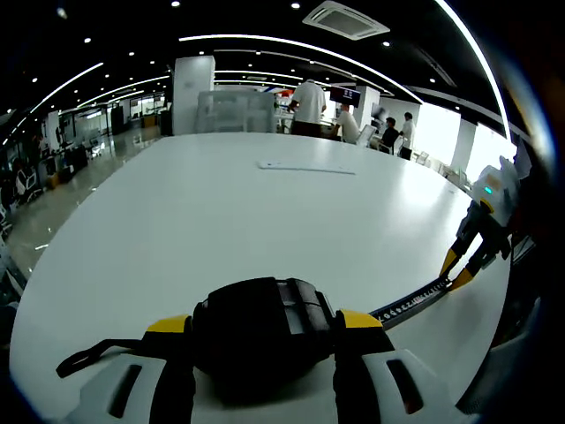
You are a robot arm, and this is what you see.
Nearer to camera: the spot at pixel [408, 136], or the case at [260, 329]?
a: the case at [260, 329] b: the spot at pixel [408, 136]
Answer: a: the case at [260, 329]
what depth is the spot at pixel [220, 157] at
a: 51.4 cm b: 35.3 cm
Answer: a: 51.4 cm
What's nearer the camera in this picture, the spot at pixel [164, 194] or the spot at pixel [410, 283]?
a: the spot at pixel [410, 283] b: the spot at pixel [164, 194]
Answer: a: the spot at pixel [410, 283]
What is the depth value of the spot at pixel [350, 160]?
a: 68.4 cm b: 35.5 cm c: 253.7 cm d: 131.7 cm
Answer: a: 68.4 cm
